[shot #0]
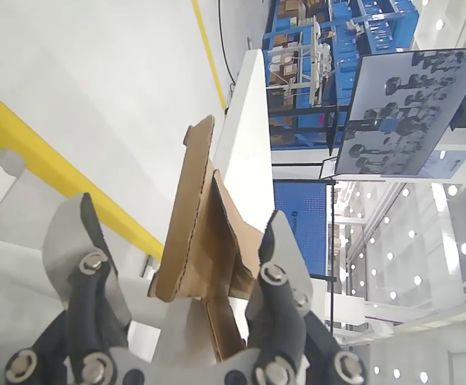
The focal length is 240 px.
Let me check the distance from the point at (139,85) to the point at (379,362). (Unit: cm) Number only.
714.4
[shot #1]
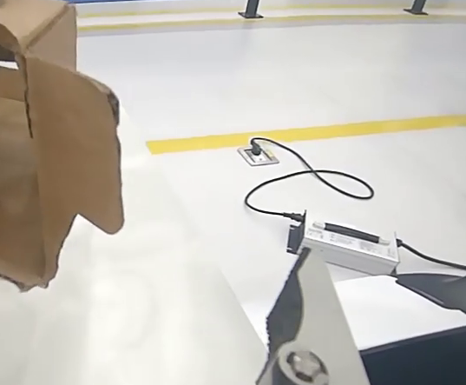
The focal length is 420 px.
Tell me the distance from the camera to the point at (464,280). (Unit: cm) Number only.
79.0
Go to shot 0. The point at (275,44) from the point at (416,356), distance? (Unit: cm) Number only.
630.2
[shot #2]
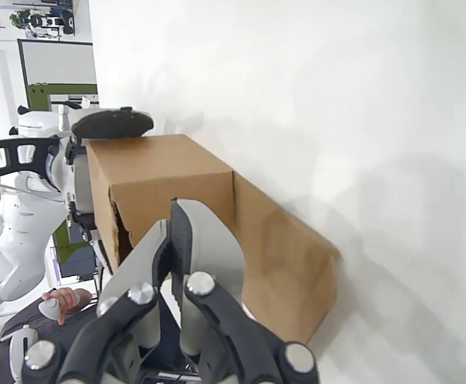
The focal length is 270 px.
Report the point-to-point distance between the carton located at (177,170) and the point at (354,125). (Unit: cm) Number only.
9.4
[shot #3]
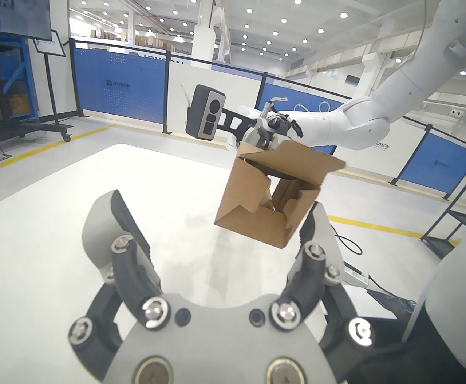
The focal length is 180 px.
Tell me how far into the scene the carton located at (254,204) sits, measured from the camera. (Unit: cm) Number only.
16.5
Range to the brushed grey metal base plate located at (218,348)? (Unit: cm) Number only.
5.1
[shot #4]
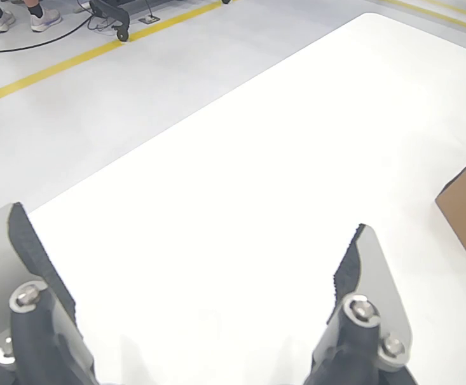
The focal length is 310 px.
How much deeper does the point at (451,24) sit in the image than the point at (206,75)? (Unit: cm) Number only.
79.0
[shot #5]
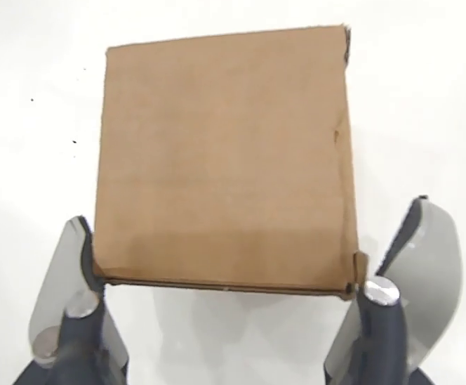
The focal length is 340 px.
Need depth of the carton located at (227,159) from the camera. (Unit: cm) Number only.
10.2
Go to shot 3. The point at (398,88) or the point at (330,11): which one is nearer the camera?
point at (398,88)
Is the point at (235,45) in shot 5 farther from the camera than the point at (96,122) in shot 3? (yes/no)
no
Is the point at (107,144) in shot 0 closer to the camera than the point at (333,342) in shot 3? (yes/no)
no
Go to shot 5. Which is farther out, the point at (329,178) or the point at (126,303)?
point at (126,303)
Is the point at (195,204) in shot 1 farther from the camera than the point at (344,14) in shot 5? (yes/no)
yes
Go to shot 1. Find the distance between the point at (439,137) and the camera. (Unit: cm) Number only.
214.4
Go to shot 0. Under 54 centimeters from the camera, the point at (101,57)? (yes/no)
no
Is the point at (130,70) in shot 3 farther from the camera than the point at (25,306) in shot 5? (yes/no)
yes
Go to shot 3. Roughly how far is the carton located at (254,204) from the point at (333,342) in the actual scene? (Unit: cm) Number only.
11.4
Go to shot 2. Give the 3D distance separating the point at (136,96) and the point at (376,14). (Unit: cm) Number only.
29.0
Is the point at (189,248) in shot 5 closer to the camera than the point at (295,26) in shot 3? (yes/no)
yes
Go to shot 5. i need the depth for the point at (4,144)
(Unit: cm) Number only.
21.6
